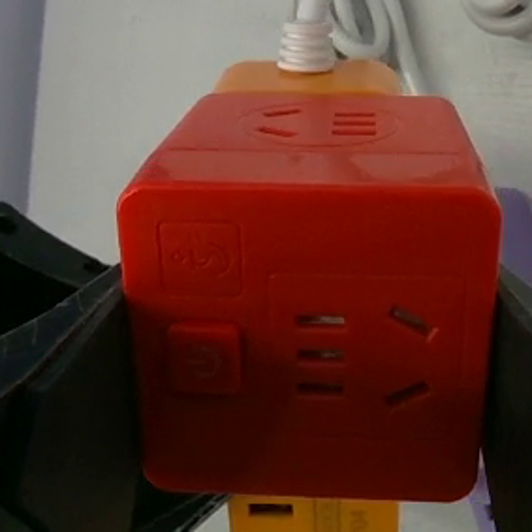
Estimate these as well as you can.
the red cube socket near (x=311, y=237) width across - 5.7 centimetres
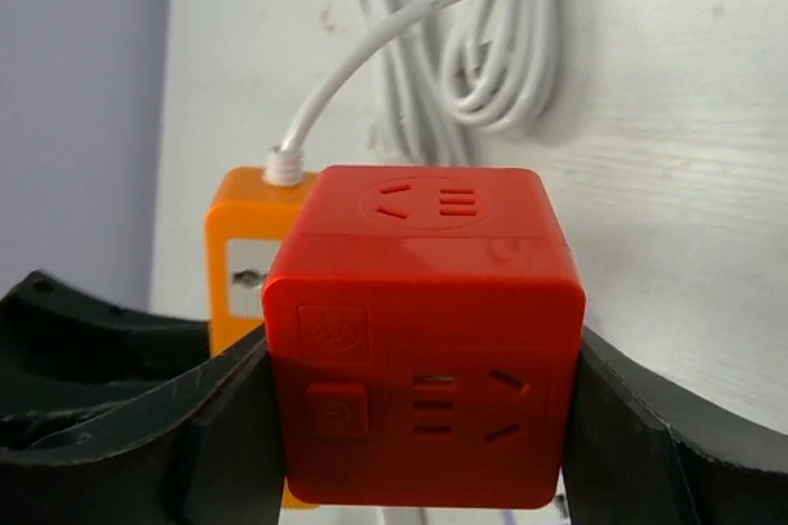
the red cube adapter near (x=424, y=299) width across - 5.7 centimetres
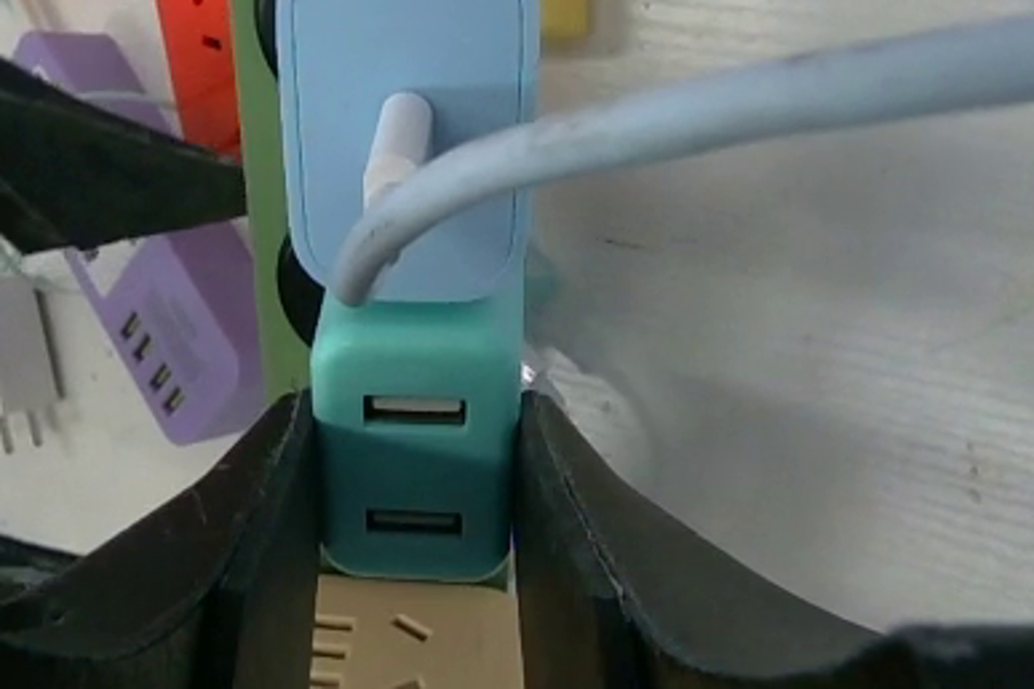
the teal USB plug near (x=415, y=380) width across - 2.4 centimetres
